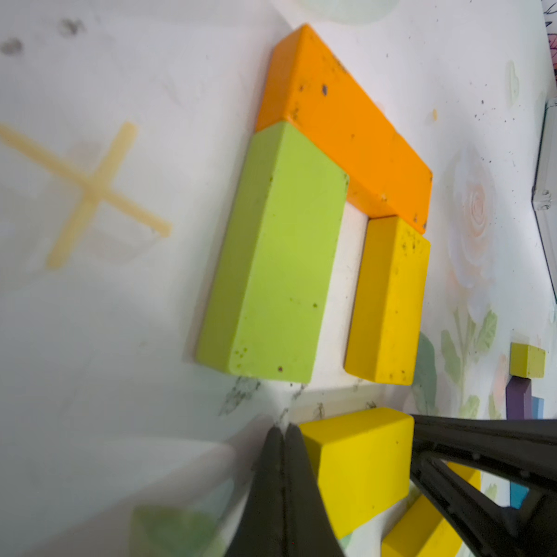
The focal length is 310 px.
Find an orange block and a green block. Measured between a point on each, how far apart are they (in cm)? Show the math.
Orange block: pixel (314, 95), depth ≈ 8.7 cm
Green block: pixel (261, 327), depth ≈ 7.6 cm
Gap across the image ≈ 6.0 cm
Depth gap = 8.7 - 7.6 = 1.1 cm
Straight-line distance = √(gap across the image² + depth gap²) = √(6.0² + 1.1²) = 6.1 cm
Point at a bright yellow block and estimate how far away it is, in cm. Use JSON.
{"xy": [357, 445], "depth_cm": 10.5}
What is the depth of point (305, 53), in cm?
8.4
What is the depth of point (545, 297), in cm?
42.3
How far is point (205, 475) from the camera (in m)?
0.08
